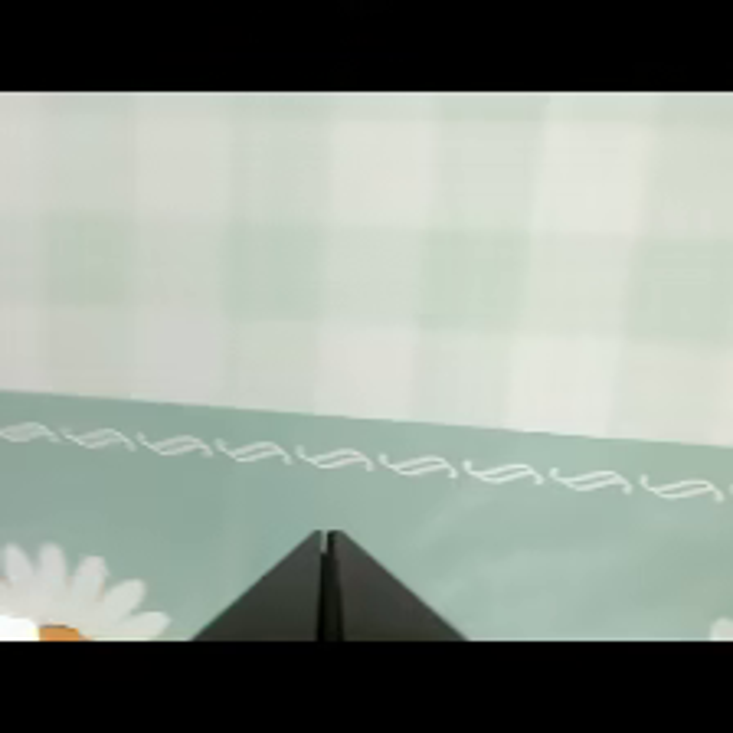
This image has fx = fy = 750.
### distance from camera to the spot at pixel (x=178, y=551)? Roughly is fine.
36 centimeters

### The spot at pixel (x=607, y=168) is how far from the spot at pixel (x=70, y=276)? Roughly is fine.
23 centimeters

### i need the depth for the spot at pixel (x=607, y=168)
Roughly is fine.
29 centimeters

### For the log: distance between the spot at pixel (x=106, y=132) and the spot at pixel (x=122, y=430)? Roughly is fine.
13 centimeters

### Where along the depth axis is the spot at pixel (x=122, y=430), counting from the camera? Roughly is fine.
35 centimeters

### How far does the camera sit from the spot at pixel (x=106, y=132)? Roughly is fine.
32 centimeters

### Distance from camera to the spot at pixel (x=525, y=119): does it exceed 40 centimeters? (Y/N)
N

